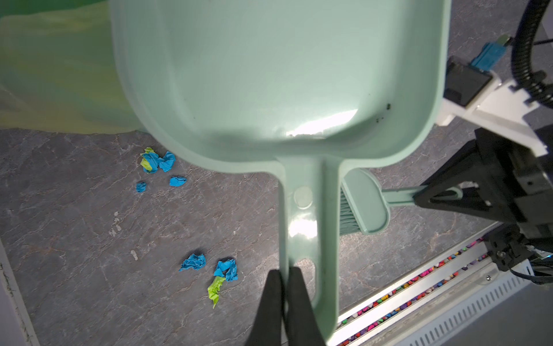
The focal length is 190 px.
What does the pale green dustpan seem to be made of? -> It seems to be made of smooth, shiny plastic.
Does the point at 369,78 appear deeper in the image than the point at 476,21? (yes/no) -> No.
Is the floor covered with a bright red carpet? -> No, it's a plain grey floor.
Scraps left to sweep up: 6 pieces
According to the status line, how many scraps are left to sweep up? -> There are 6 pieces left to sweep up.
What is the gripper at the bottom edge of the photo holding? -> It is holding the handle of a pale green dustpan.
